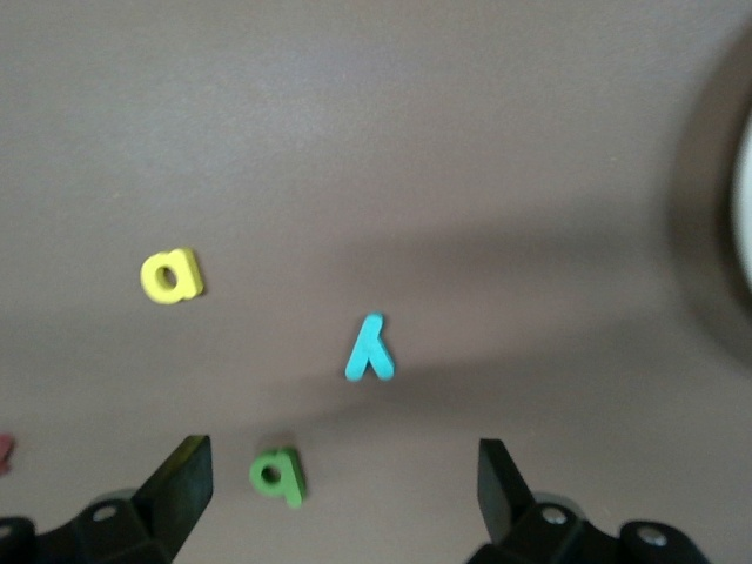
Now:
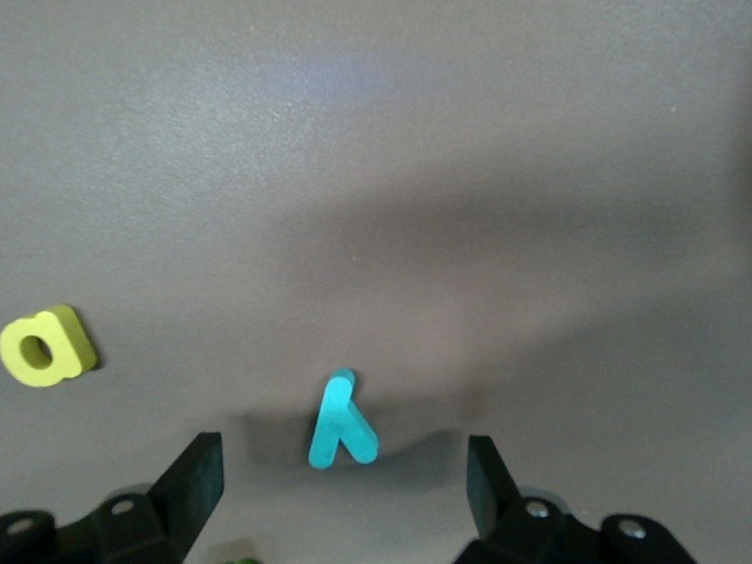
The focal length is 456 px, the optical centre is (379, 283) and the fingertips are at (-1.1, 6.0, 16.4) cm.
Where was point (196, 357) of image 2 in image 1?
[274, 294]
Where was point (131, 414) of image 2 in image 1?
[222, 330]
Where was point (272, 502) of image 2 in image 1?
[313, 403]
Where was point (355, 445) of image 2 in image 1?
[379, 366]
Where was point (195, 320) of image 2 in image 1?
[276, 270]
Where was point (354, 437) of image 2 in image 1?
[379, 359]
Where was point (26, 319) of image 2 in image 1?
[163, 253]
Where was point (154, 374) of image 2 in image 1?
[243, 303]
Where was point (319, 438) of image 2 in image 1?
[354, 357]
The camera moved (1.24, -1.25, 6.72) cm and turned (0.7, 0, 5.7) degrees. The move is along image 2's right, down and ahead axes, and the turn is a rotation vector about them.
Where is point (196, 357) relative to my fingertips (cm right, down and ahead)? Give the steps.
In image 1: (274, 294)
Lens distortion: small
Without the rotation = (274, 294) rotated by (-0.7, 0, -5.7) degrees = (276, 310)
Disparity in x = 276 - 196 = 80 px
Pixels from centre = 276 - 379 = -103 px
Depth = (focal length * move right - pixels from centre * move ahead) / disparity = (456 * 1.24 - (-103) * 6.72) / 80 = (565.44 - (-692.16)) / 80 = 1257.6 / 80 = 15.7 cm
Right of the camera = (x - centre x) * depth / focal length = (196 - 379) * 15.7 / 456 = -6.3 cm
Down from the camera = (y - centre y) * depth / focal length = (357 - 283) * 15.7 / 456 = 2.5 cm
From the fingertips = (right, down, depth) - fingertips = (-6.3, 2.5, 15.7) - (-1.1, 6.0, 16.4) = (-5.2, -3.5, -0.7) cm
Would closing now pinch that exact spot? no
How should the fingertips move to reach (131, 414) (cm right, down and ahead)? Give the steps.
In image 1: (222, 330)
Lens distortion: small
Without the rotation = (222, 330) rotated by (-0.7, 0, -5.7) degrees = (227, 351)
Disparity in x = 227 - 131 = 96 px
Pixels from centre = 227 - 379 = -152 px
Depth = (focal length * move right - pixels from centre * move ahead) / disparity = (456 * 1.24 - (-152) * 6.72) / 96 = (565.44 - (-1021.44)) / 96 = 1586.88 / 96 = 16.5 cm
Right of the camera = (x - centre x) * depth / focal length = (131 - 379) * 16.5 / 456 = -9.0 cm
Down from the camera = (y - centre y) * depth / focal length = (414 - 283) * 16.5 / 456 = 4.7 cm
From the fingertips = (right, down, depth) - fingertips = (-9.0, 4.7, 16.5) - (-1.1, 6.0, 16.4) = (-7.9, -1.3, 0.1) cm
Would closing now pinch that exact spot? no
